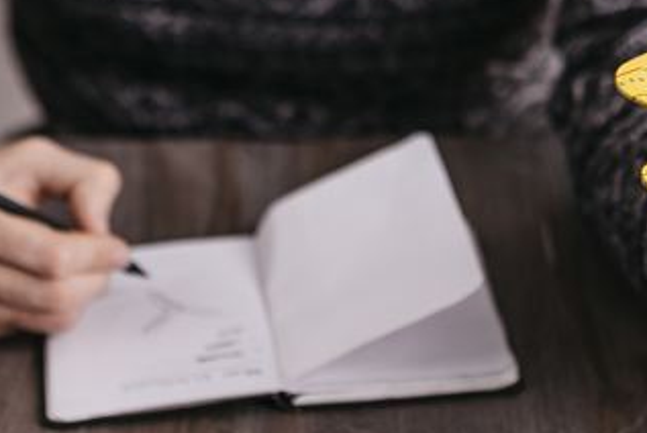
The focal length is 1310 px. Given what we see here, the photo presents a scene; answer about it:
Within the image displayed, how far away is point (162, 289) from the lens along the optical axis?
1.00m

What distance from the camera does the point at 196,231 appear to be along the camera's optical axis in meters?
1.06

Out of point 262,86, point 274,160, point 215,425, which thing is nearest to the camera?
point 215,425

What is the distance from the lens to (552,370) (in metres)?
0.90

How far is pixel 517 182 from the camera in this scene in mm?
1079

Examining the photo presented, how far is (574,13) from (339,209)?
10.1 inches

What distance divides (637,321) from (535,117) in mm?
516

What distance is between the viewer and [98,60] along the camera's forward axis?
1.35 metres

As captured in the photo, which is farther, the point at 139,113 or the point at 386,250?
the point at 139,113

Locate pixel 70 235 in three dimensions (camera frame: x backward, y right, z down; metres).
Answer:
(-0.96, -0.18, 0.01)

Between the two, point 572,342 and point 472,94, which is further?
point 472,94

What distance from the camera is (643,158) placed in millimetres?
878

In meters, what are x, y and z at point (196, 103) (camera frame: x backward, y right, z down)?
(-1.35, -0.13, -0.11)

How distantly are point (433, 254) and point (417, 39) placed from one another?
420 millimetres

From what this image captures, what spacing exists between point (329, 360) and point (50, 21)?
1.98ft

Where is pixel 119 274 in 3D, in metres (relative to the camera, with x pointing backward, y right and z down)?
(-1.02, -0.16, 0.04)

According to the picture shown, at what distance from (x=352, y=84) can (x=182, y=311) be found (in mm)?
428

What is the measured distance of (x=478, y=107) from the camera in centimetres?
137

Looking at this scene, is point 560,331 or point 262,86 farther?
point 262,86

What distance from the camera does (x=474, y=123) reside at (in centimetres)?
138

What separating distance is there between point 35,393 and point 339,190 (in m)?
0.28

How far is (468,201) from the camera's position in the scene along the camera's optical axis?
1057mm

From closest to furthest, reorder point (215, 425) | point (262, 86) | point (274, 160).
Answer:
point (215, 425) → point (274, 160) → point (262, 86)
